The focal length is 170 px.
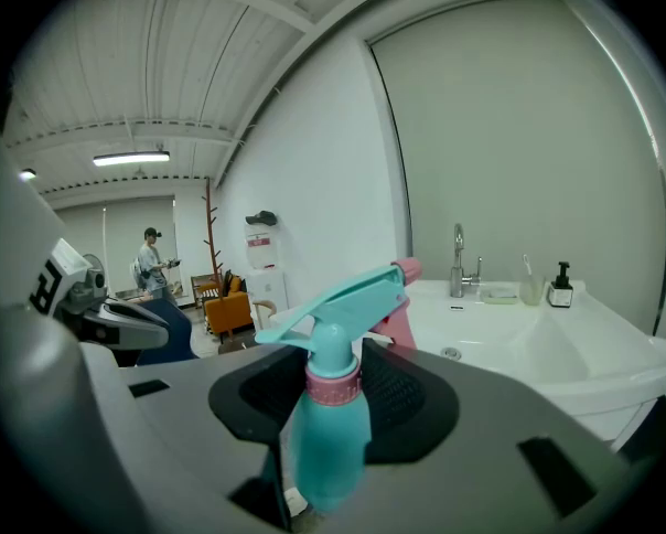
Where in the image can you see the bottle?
(329, 437)

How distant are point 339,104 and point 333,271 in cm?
105.3

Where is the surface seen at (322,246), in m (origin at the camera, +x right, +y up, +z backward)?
(-0.066, 0.128, -1.041)

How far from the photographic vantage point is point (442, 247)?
68.5 centimetres

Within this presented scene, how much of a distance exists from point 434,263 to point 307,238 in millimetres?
809

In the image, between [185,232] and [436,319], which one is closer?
[436,319]

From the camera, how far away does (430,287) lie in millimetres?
613

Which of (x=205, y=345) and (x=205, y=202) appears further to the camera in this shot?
(x=205, y=202)

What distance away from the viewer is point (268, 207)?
148.9cm

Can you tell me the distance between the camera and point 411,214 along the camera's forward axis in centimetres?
75.9

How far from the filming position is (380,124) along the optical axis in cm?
63.9

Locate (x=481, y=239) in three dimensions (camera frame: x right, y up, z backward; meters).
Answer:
(0.634, 0.109, -0.560)

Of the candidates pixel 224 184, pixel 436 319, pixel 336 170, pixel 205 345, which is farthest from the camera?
pixel 224 184

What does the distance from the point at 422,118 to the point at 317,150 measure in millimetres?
665

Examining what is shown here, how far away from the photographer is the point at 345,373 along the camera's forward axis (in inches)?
3.39

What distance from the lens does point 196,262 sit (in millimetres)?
3006

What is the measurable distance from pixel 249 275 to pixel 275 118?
1.54 m

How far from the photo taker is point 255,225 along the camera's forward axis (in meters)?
1.30
